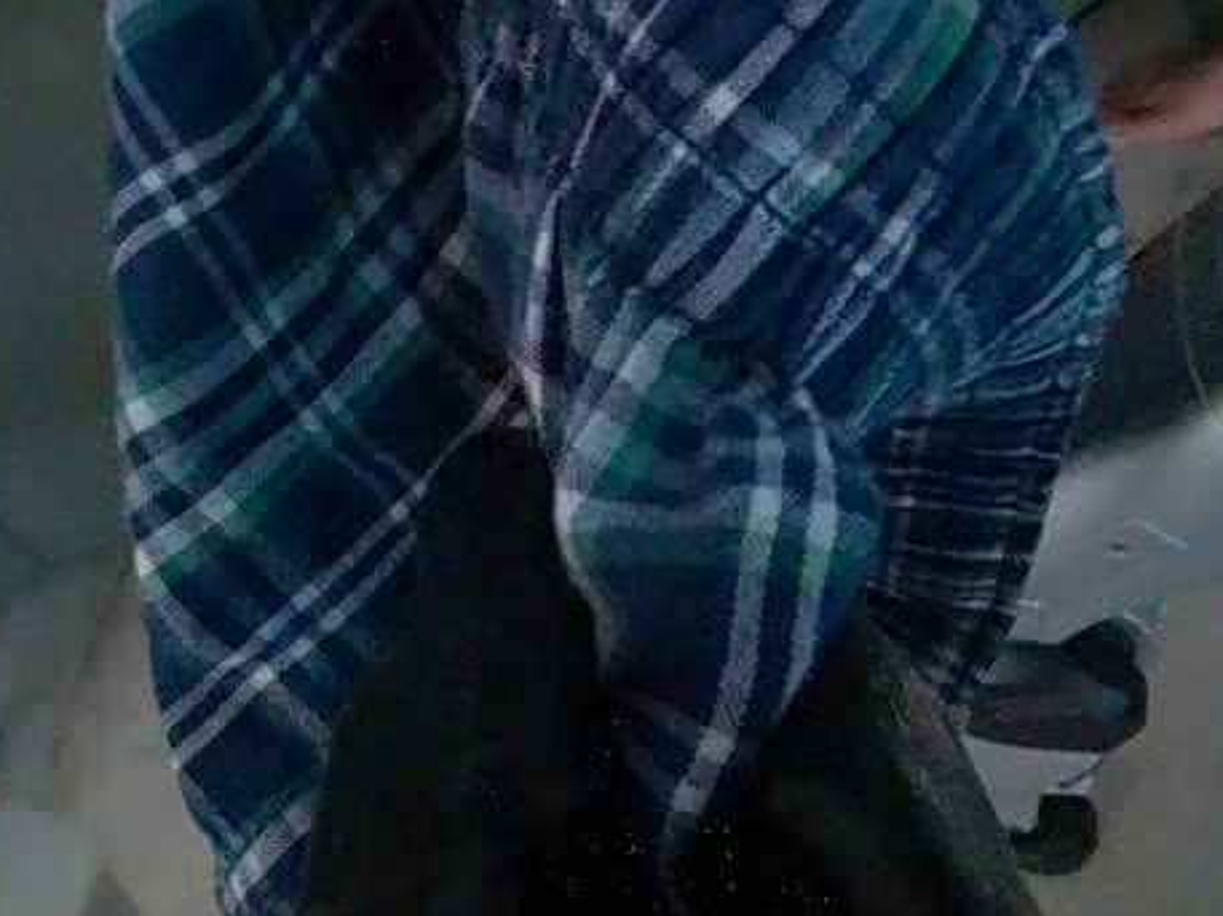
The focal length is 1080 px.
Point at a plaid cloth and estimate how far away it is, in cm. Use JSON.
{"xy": [635, 116], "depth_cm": 6.6}
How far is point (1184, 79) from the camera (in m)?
0.933
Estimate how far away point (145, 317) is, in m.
0.096
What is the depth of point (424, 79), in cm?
10.3
